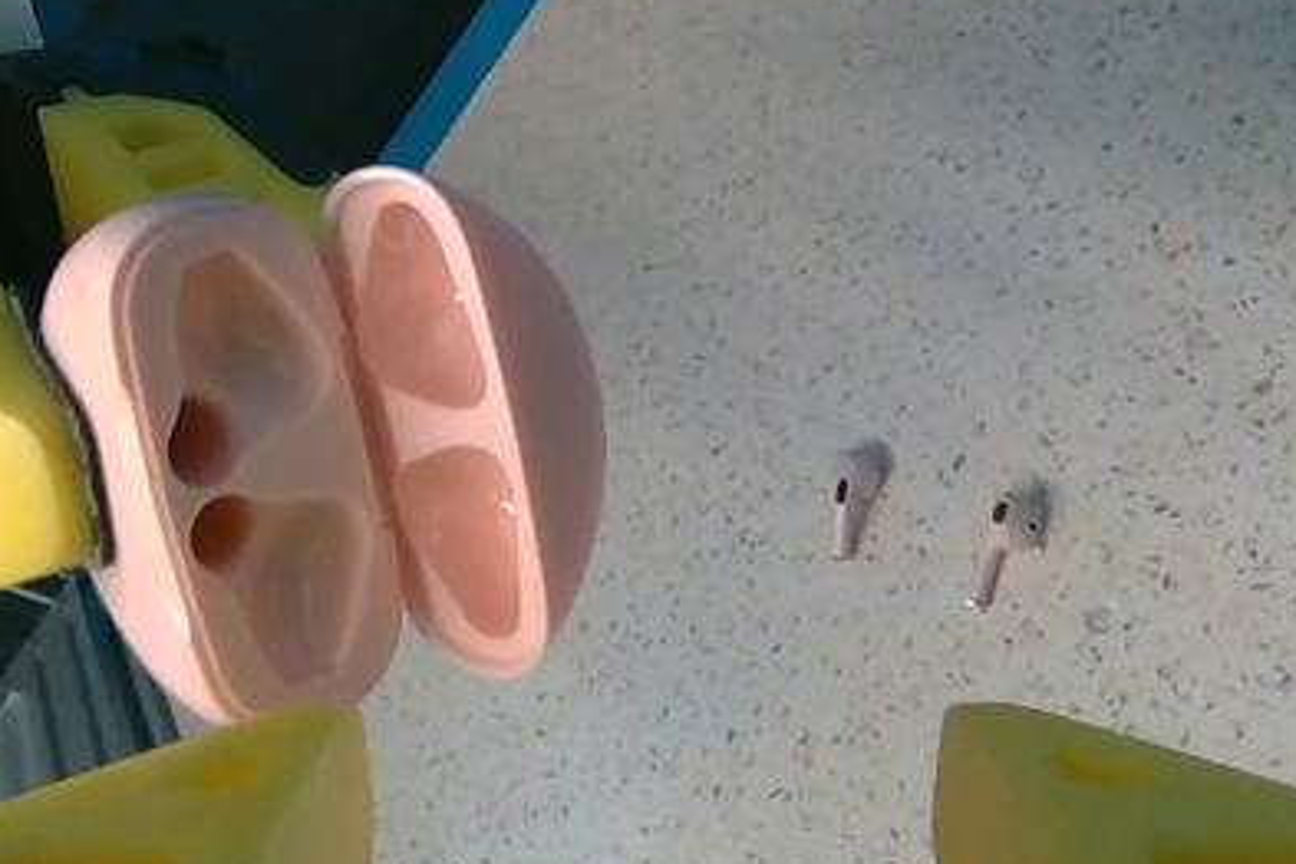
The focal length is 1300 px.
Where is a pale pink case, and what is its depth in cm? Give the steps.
Pixel: (344, 423)
Edge pixels: (100, 476), (598, 393)
Apparent size = sqrt((598 - 100)^2 + (476 - 393)^2) = 505 px
Real size ≈ 4.3 cm
Distance from the camera = focal length * real size / apparent size = 1300 * 4.3 / 505 = 11.1 cm
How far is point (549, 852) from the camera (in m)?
0.408
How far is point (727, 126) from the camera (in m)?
0.525
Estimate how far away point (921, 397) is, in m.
0.394
